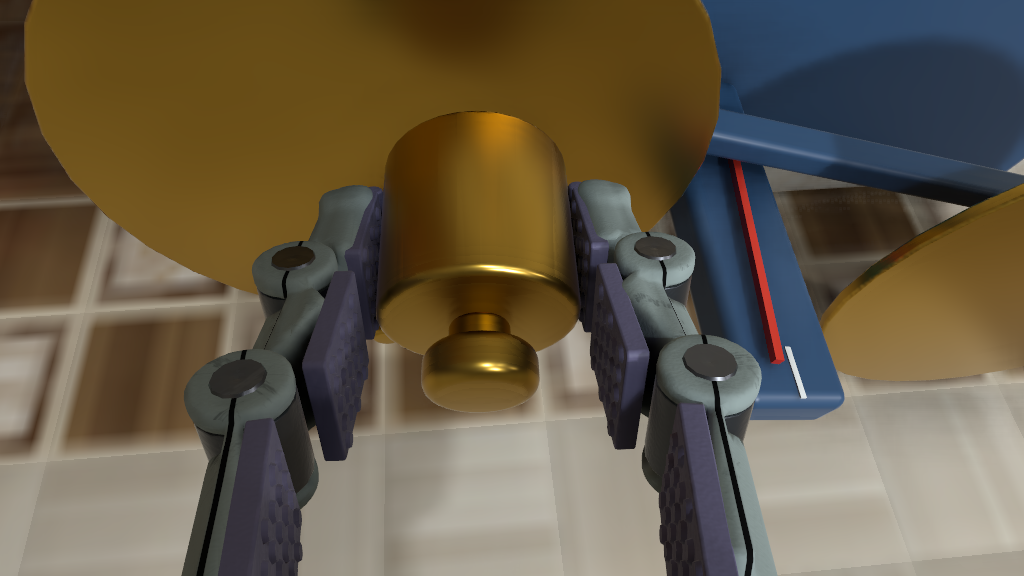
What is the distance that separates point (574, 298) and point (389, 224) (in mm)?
40

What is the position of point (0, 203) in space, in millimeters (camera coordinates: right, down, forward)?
(-300, -50, 388)

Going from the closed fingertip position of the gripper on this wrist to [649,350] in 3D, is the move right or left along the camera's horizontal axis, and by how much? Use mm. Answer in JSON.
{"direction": "right", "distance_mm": 30}

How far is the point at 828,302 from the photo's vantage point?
0.369 meters

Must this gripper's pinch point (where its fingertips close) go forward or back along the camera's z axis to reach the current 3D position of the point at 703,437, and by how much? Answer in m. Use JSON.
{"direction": "back", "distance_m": 0.053}

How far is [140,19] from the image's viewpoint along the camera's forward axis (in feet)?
0.484

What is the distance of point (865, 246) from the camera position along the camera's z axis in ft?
1.275

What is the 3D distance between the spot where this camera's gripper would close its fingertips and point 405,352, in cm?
21.7

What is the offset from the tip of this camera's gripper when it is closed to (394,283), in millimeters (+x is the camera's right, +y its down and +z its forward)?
(-15, 3, -15)

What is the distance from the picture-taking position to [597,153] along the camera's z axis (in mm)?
201

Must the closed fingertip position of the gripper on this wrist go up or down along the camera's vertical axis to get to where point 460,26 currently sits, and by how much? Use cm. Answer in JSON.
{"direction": "up", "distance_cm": 5.8}

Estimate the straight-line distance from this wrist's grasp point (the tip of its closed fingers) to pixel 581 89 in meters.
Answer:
0.067

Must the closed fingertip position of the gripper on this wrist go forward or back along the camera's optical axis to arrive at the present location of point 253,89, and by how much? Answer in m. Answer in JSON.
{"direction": "forward", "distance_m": 0.028}

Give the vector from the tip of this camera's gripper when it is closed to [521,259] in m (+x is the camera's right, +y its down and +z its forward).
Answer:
(0.009, -0.001, -0.018)

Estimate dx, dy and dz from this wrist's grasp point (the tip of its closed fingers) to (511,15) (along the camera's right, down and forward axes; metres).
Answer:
(0.007, -0.060, 0.016)

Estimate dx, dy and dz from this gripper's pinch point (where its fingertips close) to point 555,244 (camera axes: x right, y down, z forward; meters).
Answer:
(0.016, -0.004, -0.010)

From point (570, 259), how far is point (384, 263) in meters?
0.037

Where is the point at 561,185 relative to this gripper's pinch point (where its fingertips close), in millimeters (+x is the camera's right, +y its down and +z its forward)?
(18, -18, 3)

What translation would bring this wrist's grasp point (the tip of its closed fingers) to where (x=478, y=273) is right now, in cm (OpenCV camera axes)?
(0.1, 0.2, -2.0)

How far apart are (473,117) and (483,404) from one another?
0.059 meters
